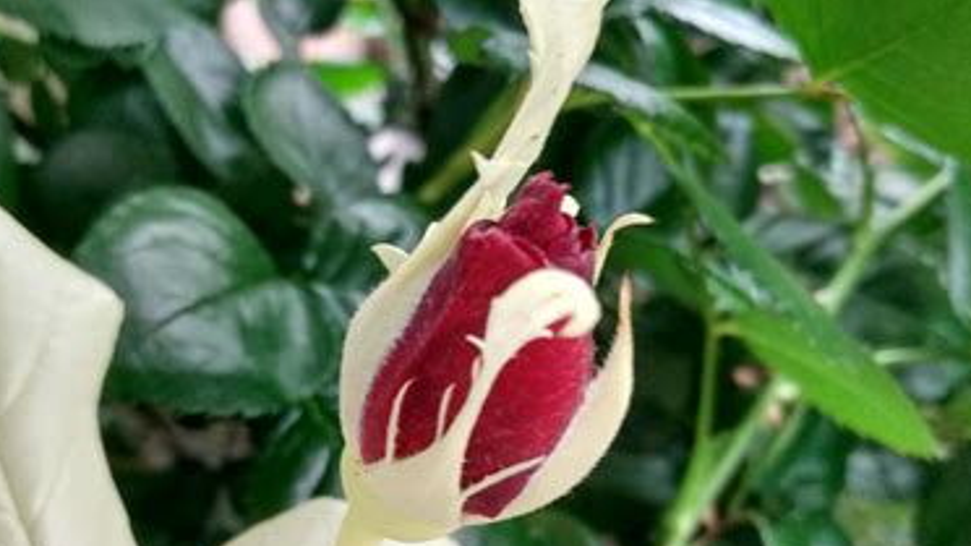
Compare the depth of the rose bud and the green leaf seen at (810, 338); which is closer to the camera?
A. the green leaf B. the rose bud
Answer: B. the rose bud
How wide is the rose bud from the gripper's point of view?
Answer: 0.022 m
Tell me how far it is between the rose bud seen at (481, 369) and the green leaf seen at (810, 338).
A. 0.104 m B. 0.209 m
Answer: A. 0.104 m
